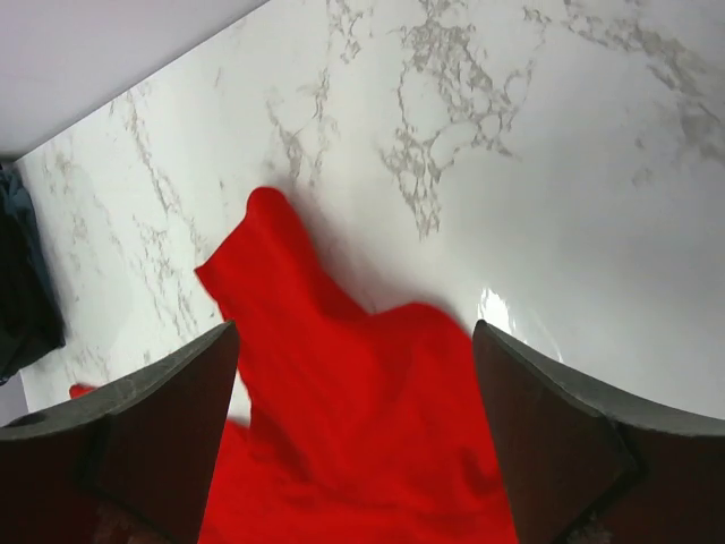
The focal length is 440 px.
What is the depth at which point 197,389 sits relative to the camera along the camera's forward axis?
11.3 cm

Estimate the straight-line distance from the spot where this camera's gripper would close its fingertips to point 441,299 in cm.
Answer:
7.1

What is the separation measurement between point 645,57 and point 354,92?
12.3 cm

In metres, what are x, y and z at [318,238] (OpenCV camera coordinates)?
(-0.023, -0.019, 0.249)

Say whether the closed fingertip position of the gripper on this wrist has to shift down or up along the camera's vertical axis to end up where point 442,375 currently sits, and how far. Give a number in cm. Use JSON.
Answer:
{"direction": "down", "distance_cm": 2.7}

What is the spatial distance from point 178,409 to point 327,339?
0.417 ft

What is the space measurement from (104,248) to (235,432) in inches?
8.91

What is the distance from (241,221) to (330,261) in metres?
0.07

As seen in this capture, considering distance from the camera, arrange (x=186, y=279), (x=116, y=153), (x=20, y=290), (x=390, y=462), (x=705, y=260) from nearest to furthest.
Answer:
(x=705, y=260) → (x=390, y=462) → (x=186, y=279) → (x=116, y=153) → (x=20, y=290)

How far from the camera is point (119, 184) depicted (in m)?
0.38

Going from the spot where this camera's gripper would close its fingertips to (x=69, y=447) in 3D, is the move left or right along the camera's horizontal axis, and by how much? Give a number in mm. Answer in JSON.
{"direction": "left", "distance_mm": 41}

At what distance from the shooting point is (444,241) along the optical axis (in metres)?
0.20

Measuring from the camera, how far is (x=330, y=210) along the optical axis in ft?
0.79

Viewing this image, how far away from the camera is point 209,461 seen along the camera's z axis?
12.1 centimetres

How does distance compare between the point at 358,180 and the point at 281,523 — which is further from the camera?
the point at 281,523

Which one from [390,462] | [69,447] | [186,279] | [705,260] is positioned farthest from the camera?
[186,279]

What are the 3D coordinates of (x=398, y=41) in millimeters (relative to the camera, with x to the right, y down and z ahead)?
(17, -105, 200)

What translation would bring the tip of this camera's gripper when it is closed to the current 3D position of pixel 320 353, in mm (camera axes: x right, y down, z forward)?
(-20, 23, 96)

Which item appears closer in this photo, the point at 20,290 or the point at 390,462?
the point at 390,462

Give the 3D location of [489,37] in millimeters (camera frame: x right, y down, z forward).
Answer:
(52, -94, 175)

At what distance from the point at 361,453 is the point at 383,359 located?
0.233 ft

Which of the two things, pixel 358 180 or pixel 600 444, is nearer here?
pixel 600 444

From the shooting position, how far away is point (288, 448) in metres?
0.29

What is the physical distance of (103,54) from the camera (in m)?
0.29

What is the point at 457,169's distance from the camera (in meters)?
0.19

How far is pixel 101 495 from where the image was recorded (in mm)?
72

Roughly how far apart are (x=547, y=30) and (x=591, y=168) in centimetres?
5.4
